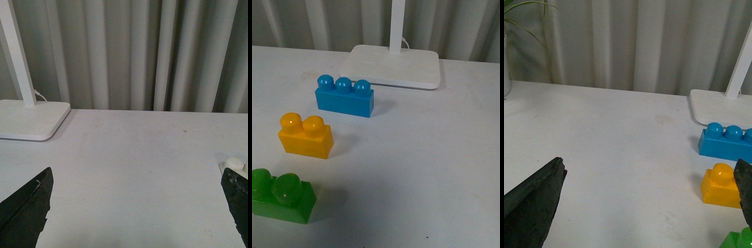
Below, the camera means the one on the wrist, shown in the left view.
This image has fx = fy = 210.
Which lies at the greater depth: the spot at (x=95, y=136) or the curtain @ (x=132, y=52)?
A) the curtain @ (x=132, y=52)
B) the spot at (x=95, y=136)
A)
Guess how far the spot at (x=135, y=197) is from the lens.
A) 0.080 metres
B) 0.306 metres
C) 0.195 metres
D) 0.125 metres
B)
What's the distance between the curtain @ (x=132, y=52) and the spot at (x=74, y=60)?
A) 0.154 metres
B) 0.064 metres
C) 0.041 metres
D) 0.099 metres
A)
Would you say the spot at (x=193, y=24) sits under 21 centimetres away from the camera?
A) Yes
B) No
B)
